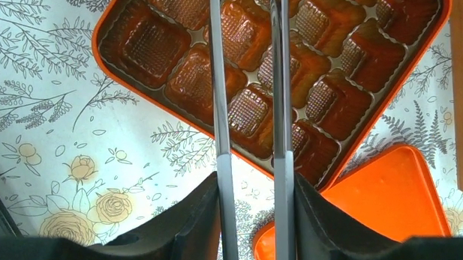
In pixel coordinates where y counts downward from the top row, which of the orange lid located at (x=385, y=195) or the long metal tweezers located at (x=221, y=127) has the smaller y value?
the long metal tweezers
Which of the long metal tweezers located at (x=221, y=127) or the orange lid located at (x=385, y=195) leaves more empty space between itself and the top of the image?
the orange lid
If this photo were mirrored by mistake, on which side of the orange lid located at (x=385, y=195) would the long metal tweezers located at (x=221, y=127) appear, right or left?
right
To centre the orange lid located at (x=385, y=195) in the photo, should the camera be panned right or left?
right
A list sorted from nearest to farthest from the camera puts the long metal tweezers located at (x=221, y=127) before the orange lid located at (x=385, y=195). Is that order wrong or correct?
correct
